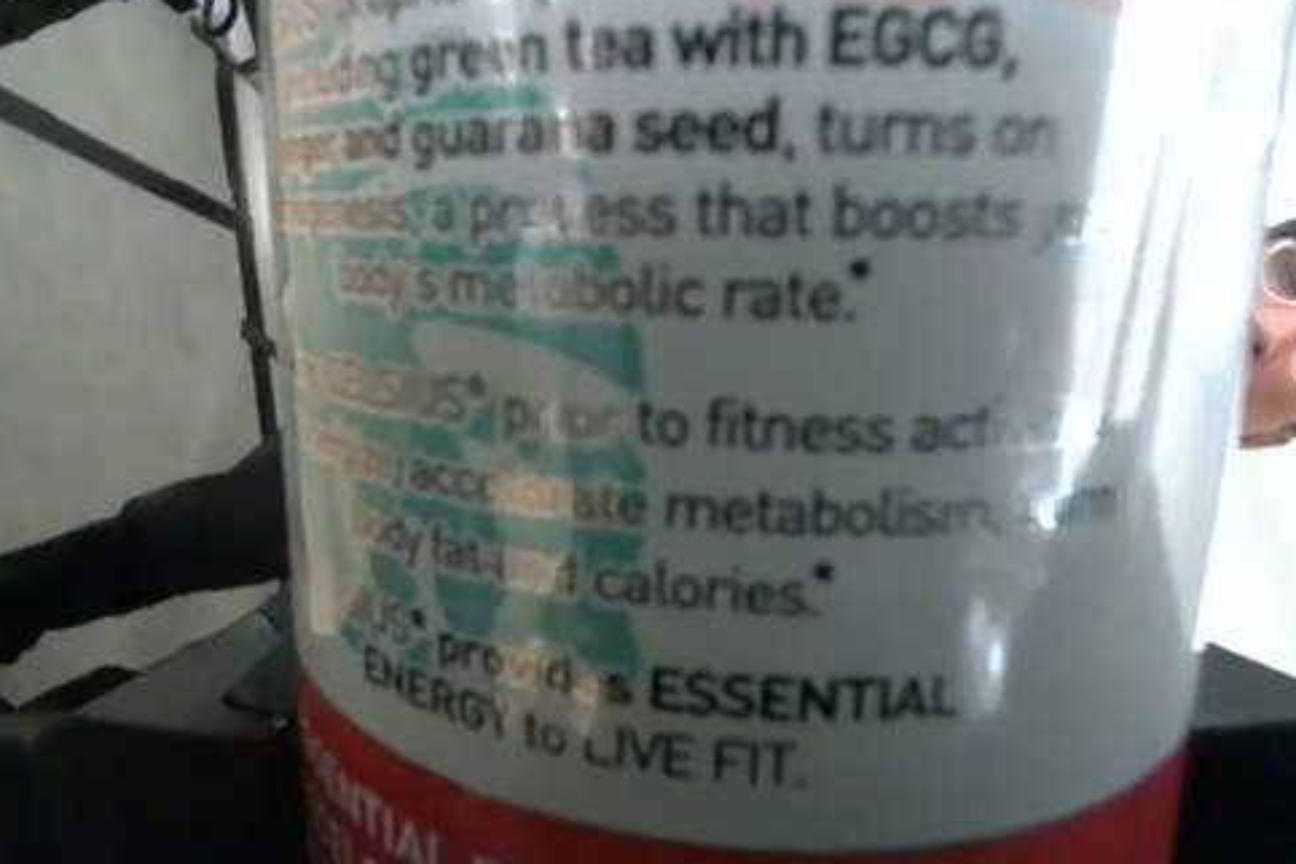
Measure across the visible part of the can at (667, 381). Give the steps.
Physical size ≈ 5.7 cm
Opposite edges: (296, 381), (1238, 381)
Size in pixels = 1238 - 296 = 942 px
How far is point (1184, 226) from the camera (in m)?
0.047
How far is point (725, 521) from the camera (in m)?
0.044
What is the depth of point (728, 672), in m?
0.045
